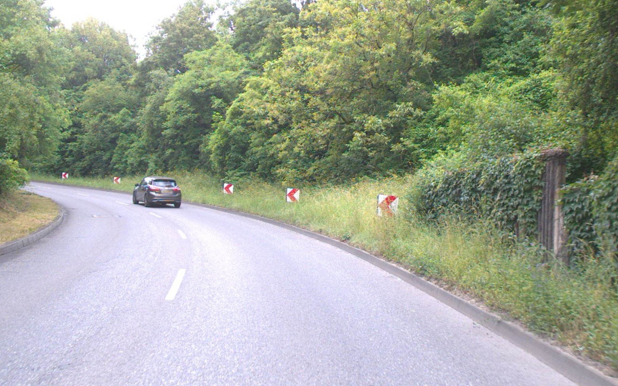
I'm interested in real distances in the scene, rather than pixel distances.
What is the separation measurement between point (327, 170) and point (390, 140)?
774 centimetres

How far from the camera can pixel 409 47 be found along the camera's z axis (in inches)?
980

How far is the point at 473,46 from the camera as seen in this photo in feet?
81.7

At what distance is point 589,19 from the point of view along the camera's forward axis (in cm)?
814

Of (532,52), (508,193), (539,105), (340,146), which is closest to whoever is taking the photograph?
(508,193)

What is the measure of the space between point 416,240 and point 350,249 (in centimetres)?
321

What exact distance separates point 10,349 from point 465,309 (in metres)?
5.03

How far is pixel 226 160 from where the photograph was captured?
40.4 meters

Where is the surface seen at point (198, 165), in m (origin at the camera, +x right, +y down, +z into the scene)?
(-8.24, -1.98, 47.97)

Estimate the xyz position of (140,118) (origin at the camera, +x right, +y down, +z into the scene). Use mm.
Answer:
(-14424, -6075, 54989)

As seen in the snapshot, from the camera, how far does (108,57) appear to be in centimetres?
6727

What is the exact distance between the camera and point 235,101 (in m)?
40.3

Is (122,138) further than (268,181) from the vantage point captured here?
Yes

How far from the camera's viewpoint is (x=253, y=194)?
3360 centimetres

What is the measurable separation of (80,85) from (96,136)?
13.7m

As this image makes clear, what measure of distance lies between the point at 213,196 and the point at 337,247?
20.7 meters

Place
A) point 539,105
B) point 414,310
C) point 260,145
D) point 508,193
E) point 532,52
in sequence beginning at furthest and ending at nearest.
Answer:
point 260,145
point 532,52
point 539,105
point 508,193
point 414,310

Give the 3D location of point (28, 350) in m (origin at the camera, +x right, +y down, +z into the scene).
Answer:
(-2.60, 1.40, 6.02)

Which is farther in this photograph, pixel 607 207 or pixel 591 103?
pixel 591 103

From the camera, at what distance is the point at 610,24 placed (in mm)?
8095

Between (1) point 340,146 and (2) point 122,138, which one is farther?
(2) point 122,138

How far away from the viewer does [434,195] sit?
13024 mm

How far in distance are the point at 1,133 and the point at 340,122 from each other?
60.8ft
